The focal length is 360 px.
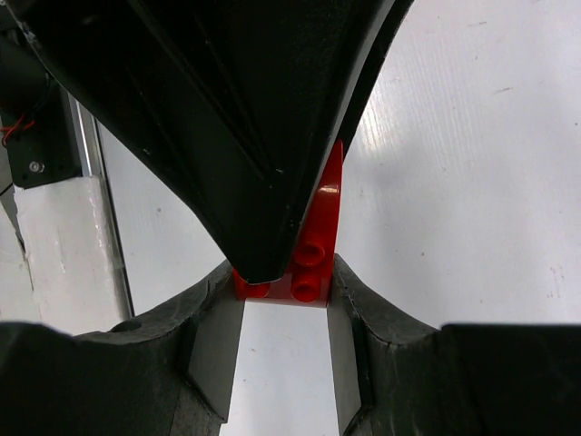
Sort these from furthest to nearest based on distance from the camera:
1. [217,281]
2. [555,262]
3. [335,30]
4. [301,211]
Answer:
[555,262] > [217,281] > [301,211] > [335,30]

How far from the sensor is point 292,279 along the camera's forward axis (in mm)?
109

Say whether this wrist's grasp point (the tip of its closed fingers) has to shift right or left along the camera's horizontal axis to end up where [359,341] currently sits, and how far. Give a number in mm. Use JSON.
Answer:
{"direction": "right", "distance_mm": 17}

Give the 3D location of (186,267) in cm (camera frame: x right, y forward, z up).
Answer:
(-10.7, 34.2, -4.9)

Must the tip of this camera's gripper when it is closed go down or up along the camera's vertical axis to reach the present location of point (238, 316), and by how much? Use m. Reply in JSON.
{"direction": "down", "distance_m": 0.018}

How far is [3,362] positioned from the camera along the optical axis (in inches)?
1.30

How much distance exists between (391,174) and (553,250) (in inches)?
5.98

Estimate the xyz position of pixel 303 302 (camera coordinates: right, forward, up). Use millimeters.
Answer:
(2, 111, -27)

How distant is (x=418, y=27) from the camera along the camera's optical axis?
0.32 metres

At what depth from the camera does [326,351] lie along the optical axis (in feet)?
1.06

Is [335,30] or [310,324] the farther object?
[310,324]

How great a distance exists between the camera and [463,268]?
312 mm

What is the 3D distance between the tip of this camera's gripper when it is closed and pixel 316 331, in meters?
0.20

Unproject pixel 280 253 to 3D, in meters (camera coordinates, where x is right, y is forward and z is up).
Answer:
(-0.005, 0.093, -0.010)

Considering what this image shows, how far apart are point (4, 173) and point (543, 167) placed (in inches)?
20.41

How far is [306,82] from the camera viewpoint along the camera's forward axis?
6.2 centimetres

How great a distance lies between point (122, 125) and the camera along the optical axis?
68 mm

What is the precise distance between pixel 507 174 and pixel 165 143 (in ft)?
1.04

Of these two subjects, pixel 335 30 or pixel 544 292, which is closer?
pixel 335 30

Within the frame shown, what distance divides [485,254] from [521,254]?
0.03 metres

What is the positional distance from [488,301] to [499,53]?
0.22m

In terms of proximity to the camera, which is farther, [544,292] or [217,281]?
[544,292]

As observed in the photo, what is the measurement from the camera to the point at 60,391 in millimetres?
40

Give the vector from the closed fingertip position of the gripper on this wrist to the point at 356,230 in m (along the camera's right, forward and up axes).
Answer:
(0.058, 0.175, 0.006)

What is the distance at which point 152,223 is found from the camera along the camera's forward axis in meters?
0.35

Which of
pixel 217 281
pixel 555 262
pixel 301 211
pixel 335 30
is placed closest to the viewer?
pixel 335 30

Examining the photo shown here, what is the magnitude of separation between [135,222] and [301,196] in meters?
0.31
